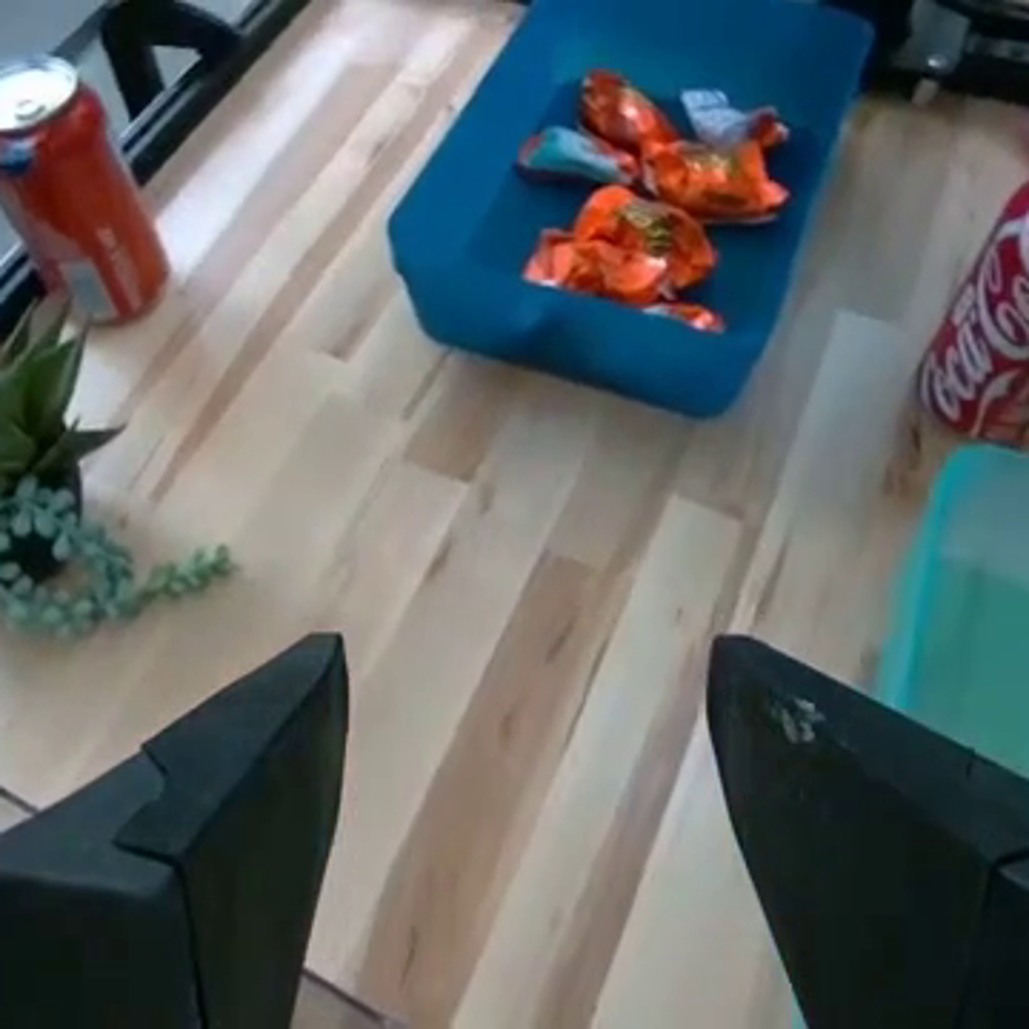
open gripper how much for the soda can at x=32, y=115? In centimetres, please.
About 6.0 cm, judging by the image.
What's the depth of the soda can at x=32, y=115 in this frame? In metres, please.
It's 0.410 m away.
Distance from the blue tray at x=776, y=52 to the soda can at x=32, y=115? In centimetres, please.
They're about 40.2 cm apart.
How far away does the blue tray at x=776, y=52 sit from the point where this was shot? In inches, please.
Approximately 20.9 in.
